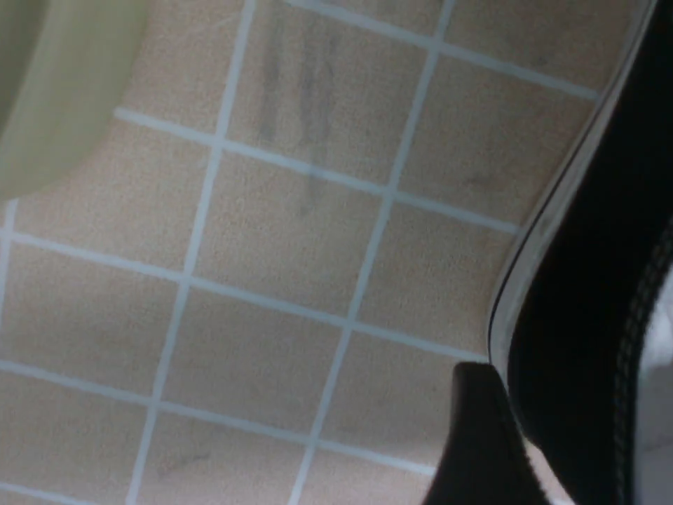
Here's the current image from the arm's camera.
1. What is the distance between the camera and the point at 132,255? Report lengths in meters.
Depth: 0.178 m.
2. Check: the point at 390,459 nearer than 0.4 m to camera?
yes
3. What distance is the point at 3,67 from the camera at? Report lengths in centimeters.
The point at 3,67 sits about 14.8 cm away.
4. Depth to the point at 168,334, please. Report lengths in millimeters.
I'd estimate 184 mm.
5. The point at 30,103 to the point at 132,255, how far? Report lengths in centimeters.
Estimated: 5.4 cm.
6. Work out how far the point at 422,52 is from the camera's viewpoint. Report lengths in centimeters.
Its depth is about 16.6 cm.
